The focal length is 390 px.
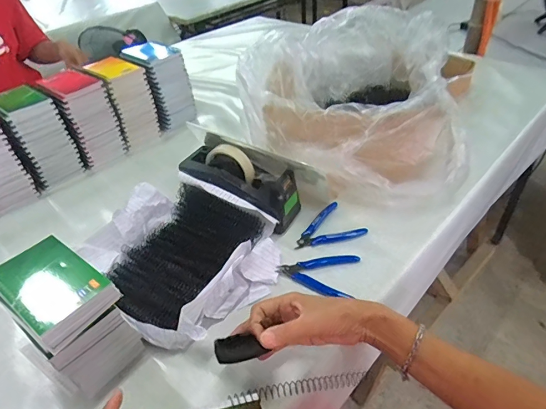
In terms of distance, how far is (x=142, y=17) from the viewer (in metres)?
1.93

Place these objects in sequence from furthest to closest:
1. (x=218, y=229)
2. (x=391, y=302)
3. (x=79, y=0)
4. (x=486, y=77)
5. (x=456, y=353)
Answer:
(x=79, y=0), (x=486, y=77), (x=218, y=229), (x=391, y=302), (x=456, y=353)

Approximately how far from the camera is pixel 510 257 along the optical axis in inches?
59.83

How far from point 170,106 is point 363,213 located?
52.5cm

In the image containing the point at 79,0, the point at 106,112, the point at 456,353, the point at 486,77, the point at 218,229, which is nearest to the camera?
the point at 456,353

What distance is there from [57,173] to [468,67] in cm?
100.4

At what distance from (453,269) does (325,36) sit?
39.42 inches

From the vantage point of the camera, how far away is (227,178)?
2.157 ft

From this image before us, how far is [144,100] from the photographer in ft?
2.86

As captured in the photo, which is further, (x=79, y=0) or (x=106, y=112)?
(x=79, y=0)

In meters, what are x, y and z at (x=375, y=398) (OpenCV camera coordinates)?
(0.306, 0.577, 1.165)

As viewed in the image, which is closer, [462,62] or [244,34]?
[462,62]

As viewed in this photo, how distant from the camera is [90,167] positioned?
0.83m

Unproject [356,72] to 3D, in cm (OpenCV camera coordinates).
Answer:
(17.4, -27.6, 81.7)

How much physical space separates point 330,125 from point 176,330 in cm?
37.3

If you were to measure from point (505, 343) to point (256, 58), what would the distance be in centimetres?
118.8

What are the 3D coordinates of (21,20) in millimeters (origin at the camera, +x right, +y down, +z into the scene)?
(-710, -520, 1106)

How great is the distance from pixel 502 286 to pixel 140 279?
1.36 metres

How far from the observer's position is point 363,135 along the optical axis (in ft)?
1.96

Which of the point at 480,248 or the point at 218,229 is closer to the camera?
the point at 218,229

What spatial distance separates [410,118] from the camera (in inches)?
23.10

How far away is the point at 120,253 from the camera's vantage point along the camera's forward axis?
0.61 metres

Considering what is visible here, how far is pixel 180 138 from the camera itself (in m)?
0.93
